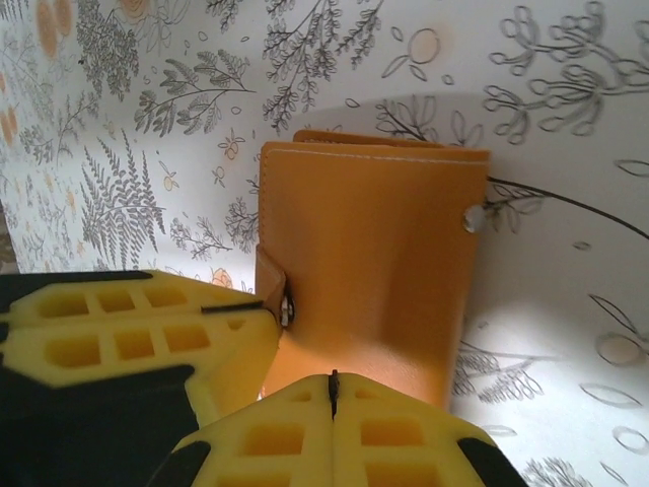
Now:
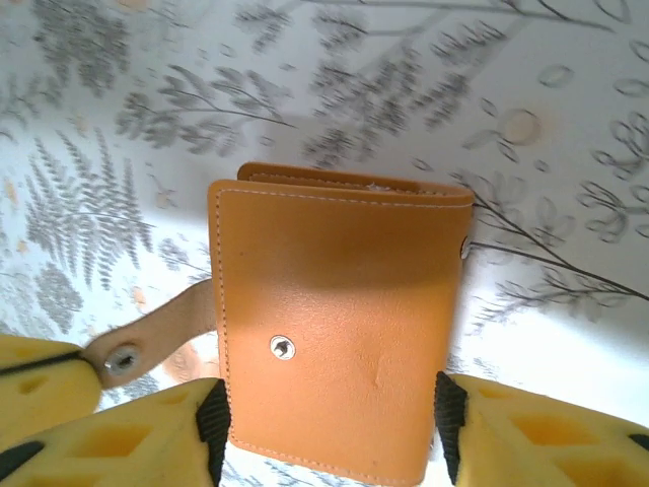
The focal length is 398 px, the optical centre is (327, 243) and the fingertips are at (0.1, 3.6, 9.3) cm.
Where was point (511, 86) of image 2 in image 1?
[412, 9]
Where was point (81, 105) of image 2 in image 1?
[111, 110]
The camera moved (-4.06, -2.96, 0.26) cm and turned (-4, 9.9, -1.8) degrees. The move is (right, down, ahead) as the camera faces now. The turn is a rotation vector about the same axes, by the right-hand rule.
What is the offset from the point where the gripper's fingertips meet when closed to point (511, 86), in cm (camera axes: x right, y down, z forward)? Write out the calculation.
Same point in image 1: (412, 9)
Lens distortion: small
Corrected for the turn = (412, 9) rotated by (4, -9.9, 1.8) degrees = (352, -22)
Shift in x = 352 - 511 = -159 px
Pixels from centre = 352 - 327 = 25 px
Depth = (focal length * move right - pixels from centre * move ahead) / shift = (398 * (-4.06) - 25 * 0.26) / (-159) = (-1615.88 - 6.5) / (-159) = -1622.38 / (-159) = 10.2 cm
Right of the camera = (x - centre x) * depth / focal length = (511 - 327) * 10.2 / 398 = 4.7 cm
Down from the camera = (y - centre y) * depth / focal length = (86 - 243) * 10.2 / 398 = -4.0 cm
Offset = (right, down, depth) - fingertips = (4.7, -4.0, 10.2) - (0.1, 3.6, 9.3) = (4.6, -7.6, 0.9) cm
Between the fingers? no
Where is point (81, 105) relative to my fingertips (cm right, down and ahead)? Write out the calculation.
Same point in image 1: (111, 110)
Lens distortion: small
Corrected for the turn = (111, 110) rotated by (4, -9.9, 1.8) degrees = (9, 51)
Shift in x = 9 - 81 = -72 px
Pixels from centre = 9 - 327 = -318 px
Depth = (focal length * move right - pixels from centre * move ahead) / shift = (398 * (-4.06) - (-318) * 0.26) / (-72) = (-1615.88 - (-82.68)) / (-72) = -1533.2 / (-72) = 21.3 cm
Right of the camera ~ -13.3 cm
Down from the camera ~ -7.5 cm
Offset = (right, down, depth) - fingertips = (-13.3, -7.5, 21.3) - (0.1, 3.6, 9.3) = (-13.4, -11.1, 12.0) cm
Between the fingers? no
